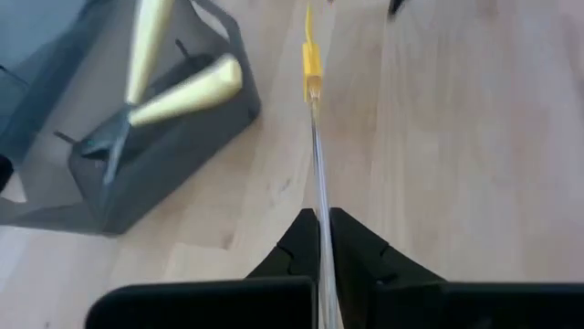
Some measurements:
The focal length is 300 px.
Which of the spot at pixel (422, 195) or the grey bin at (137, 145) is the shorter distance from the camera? spot at pixel (422, 195)
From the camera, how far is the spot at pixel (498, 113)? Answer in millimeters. 215
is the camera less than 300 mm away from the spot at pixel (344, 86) yes
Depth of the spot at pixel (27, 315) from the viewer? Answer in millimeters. 226
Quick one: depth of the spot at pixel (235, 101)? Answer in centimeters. 22.5
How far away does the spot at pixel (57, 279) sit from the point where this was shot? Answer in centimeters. 23.4
